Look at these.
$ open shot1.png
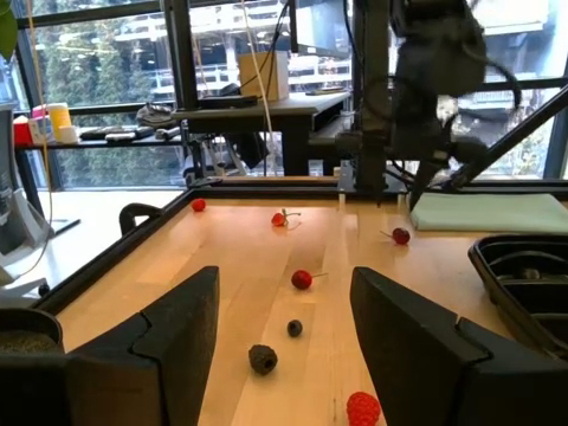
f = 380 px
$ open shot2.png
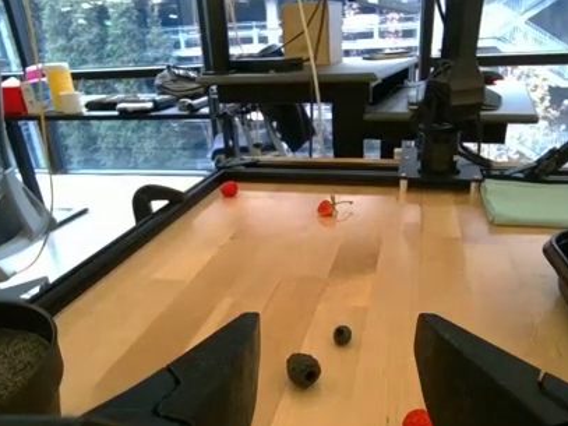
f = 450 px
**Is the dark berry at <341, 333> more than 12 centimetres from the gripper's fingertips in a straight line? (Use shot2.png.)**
yes

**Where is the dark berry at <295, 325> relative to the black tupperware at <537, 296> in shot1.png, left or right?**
left

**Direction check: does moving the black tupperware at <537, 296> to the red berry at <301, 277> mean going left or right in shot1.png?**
left

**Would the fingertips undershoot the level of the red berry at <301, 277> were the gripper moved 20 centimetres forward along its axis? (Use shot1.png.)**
yes

